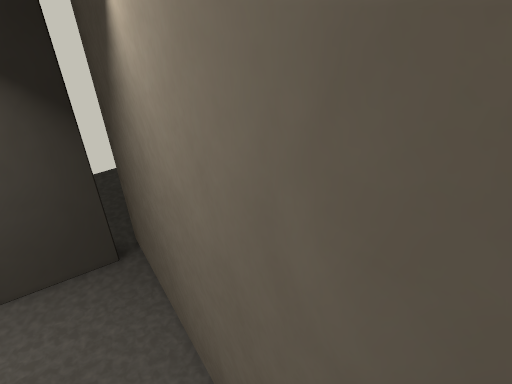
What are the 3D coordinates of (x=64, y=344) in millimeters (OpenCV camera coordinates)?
(-982, 782, 2186)

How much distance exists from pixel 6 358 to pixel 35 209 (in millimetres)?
763

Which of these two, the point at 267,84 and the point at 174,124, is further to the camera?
the point at 174,124

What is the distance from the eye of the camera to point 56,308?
2.406m

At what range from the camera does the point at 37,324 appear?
91.11 inches

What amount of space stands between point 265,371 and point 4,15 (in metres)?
1.847

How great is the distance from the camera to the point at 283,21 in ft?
1.796

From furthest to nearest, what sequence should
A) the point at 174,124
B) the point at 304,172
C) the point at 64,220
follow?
the point at 64,220 → the point at 174,124 → the point at 304,172

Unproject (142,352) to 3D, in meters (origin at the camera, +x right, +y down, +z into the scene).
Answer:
(-0.562, 0.795, 2.110)

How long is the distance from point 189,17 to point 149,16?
0.908ft

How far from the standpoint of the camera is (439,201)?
1.350 ft

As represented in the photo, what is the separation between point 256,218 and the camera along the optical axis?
33.20 inches

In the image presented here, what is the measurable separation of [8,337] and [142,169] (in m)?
1.272

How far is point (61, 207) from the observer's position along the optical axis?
7.808ft

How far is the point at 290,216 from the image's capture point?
70.7cm

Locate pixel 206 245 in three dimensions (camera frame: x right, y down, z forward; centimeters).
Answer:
(-14.6, 15.8, 126.0)

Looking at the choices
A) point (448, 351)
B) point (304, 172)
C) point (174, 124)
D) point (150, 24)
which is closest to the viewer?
point (448, 351)

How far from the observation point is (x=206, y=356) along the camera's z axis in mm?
1878

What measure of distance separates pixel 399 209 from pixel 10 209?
2.300 meters

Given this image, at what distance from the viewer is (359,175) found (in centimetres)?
50.9

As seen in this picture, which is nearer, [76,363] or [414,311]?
[414,311]

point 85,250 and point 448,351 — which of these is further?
point 85,250

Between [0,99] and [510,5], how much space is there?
222.0 cm
